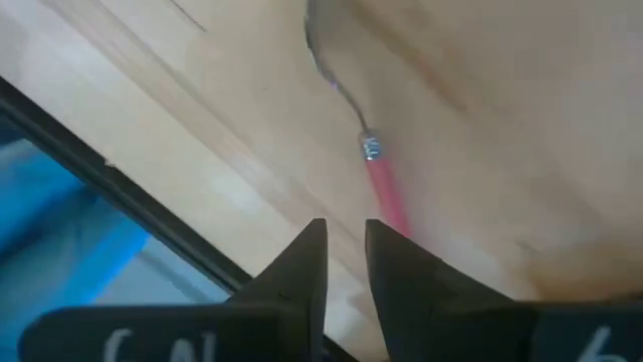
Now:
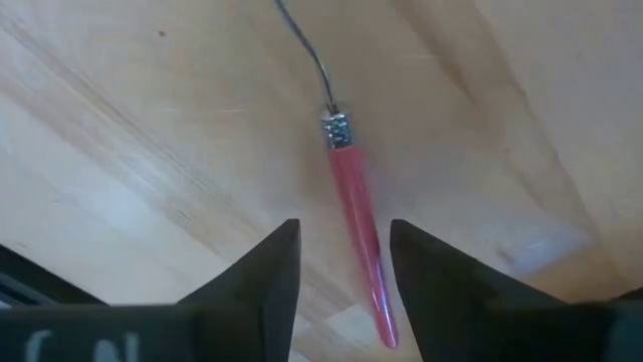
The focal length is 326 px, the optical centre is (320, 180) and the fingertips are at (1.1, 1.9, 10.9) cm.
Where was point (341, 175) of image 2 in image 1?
[376, 177]
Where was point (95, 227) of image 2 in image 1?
[226, 207]
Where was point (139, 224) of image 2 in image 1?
[250, 206]
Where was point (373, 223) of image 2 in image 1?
[405, 210]
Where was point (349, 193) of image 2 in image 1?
[383, 189]
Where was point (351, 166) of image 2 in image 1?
[381, 171]
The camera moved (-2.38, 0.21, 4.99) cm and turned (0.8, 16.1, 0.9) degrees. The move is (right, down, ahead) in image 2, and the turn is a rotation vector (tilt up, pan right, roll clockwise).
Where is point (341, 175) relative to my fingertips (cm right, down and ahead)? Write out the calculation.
Match in image 1: (376, 177)
Lens distortion: small
Corrected for the turn = (376, 177) rotated by (-0.8, -16.1, -0.9) degrees = (284, 181)
Shift in x = 284 - 341 = -57 px
Pixels from centre = 284 - 320 = -36 px
Depth = (focal length · move right - pixels from centre · move ahead) / shift = (326 · (-2.38) - (-36) · 4.99) / (-57) = (-775.88 - (-179.64)) / (-57) = -596.24 / (-57) = 10.5 cm
Right of the camera = (x - centre x) · depth / focal length = (341 - 320) · 10.5 / 326 = 0.7 cm
Down from the camera = (y - centre y) · depth / focal length = (175 - 180) · 10.5 / 326 = -0.2 cm
Offset = (right, down, depth) - fingertips = (0.7, -0.2, 10.5) - (1.1, 1.9, 10.9) = (-0.4, -2.1, -0.4) cm
Would the fingertips close on that exact spot? no
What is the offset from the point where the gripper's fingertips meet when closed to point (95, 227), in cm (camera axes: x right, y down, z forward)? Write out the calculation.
Match in image 1: (226, 207)
Lens distortion: small
Corrected for the turn = (226, 207) rotated by (-0.8, -16.1, -0.9) degrees = (115, 218)
Shift in x = 115 - 95 = 20 px
Pixels from centre = 115 - 320 = -205 px
Depth = (focal length · move right - pixels from centre · move ahead) / shift = (326 · (-2.38) - (-205) · 4.99) / 20 = (-775.88 - (-1022.95)) / 20 = 247.07 / 20 = 12.4 cm
Right of the camera = (x - centre x) · depth / focal length = (95 - 320) · 12.4 / 326 = -8.6 cm
Down from the camera = (y - centre y) · depth / focal length = (227 - 180) · 12.4 / 326 = 1.8 cm
Offset = (right, down, depth) - fingertips = (-8.6, 1.8, 12.4) - (1.1, 1.9, 10.9) = (-9.7, -0.1, 1.5) cm
Would the fingertips close on that exact spot? no
